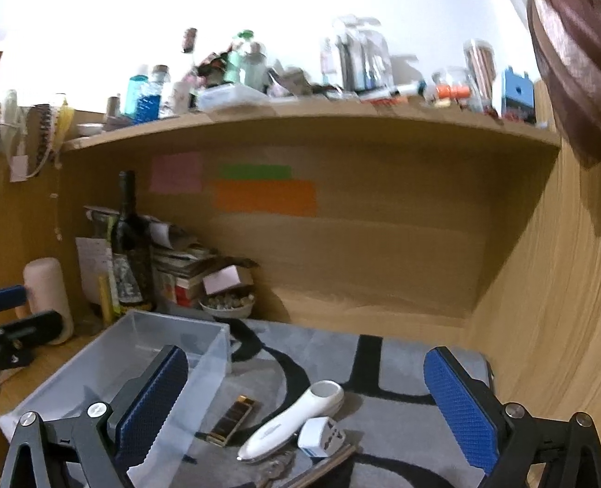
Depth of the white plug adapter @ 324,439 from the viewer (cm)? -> 23 cm.
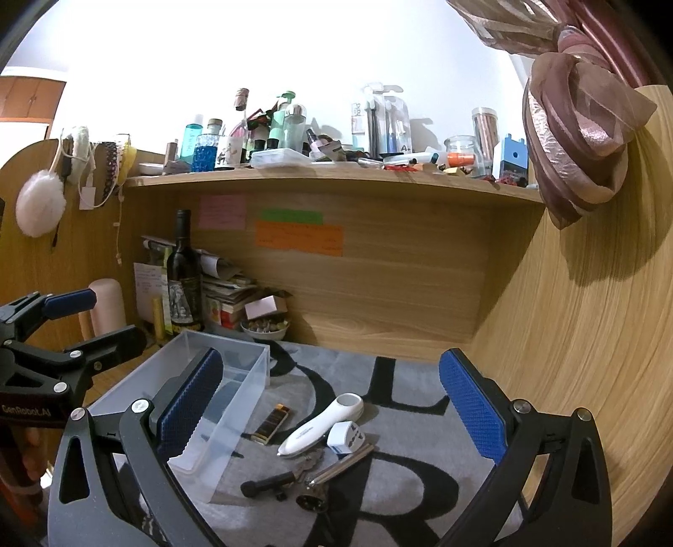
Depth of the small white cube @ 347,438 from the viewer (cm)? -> 27 cm.
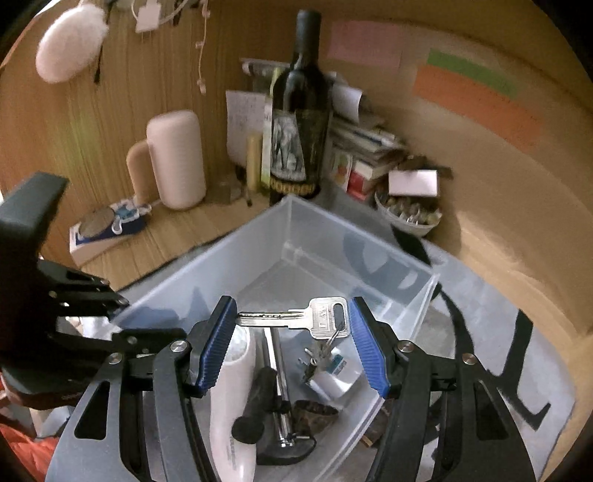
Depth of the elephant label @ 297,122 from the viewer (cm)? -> 23 cm.
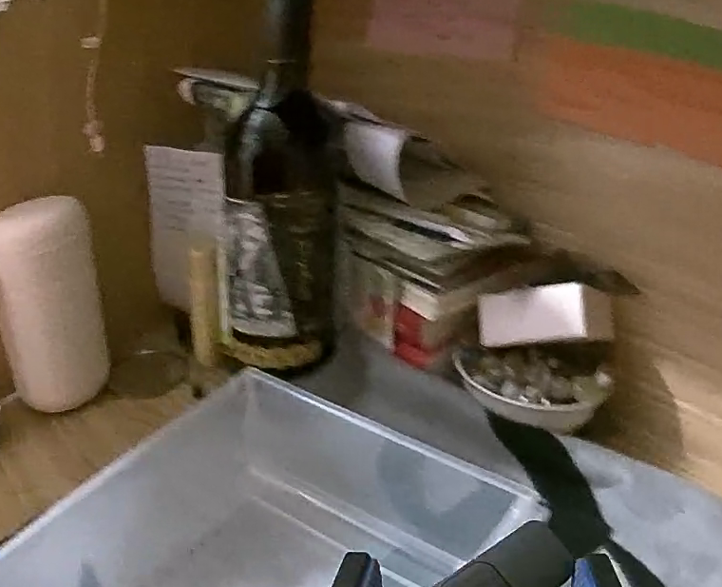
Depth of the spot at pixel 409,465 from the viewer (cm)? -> 25 cm.
